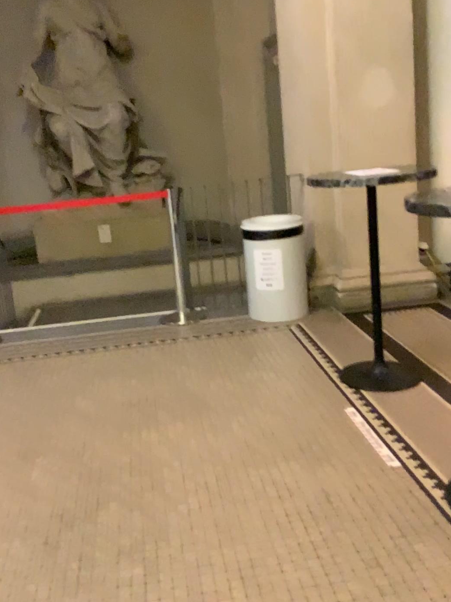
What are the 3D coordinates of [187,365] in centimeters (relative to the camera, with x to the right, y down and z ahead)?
(-23, 40, 427)

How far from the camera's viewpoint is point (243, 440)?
3.21 meters

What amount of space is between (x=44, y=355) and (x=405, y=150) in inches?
116

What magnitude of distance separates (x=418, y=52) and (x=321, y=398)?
2740mm

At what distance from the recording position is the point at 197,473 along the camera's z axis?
2945mm

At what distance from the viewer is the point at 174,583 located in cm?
225

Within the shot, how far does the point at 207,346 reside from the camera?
15.1 ft

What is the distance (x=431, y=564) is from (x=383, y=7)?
3.76 meters

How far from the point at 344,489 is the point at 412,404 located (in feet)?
2.79

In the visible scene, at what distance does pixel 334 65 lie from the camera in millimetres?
4762

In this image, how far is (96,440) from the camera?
3.33 metres

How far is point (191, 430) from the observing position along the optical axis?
11.0 ft

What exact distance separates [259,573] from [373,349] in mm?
1920

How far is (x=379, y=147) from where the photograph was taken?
4.91m

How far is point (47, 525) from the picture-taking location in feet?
8.65

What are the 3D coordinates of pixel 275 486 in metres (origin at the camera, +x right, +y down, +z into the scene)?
(0.20, 0.74, 2.79)

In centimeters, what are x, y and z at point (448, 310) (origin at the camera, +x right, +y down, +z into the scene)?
(156, 6, 487)
